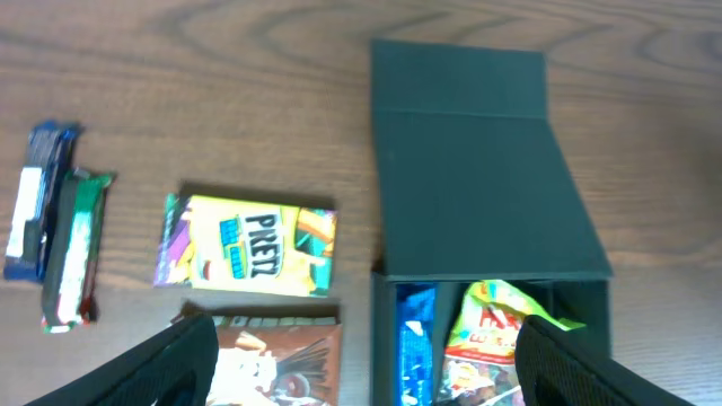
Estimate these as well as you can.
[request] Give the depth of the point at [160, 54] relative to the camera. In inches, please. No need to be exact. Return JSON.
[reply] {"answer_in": 14}
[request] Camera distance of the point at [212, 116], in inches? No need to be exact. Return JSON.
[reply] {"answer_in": 14}
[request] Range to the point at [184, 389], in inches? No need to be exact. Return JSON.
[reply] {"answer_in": 3}
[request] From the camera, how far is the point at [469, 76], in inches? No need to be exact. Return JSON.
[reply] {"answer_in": 16}
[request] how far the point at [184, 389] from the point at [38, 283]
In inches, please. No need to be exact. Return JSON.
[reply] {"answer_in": 13}
